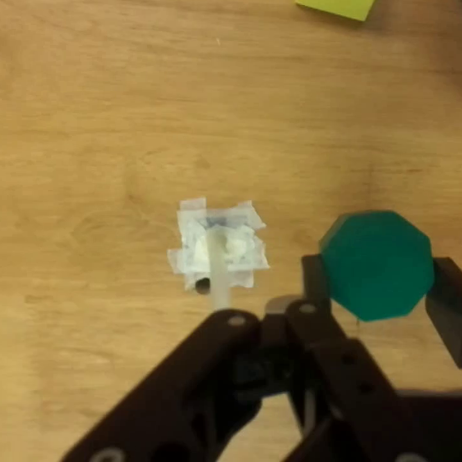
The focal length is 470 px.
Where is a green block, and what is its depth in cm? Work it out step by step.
Position in the image: (376, 249)
Opposite edges: (370, 211), (385, 318)
Size in the image = sqrt((385 - 370)^2 + (318 - 211)^2) = 108 px
Physical size: about 3.9 cm
Depth = focal length * physical size / size in the image = 470 * 3.9 / 108 = 17.0 cm
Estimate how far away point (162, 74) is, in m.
0.221
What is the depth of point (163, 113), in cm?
22.3
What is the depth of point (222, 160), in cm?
22.7
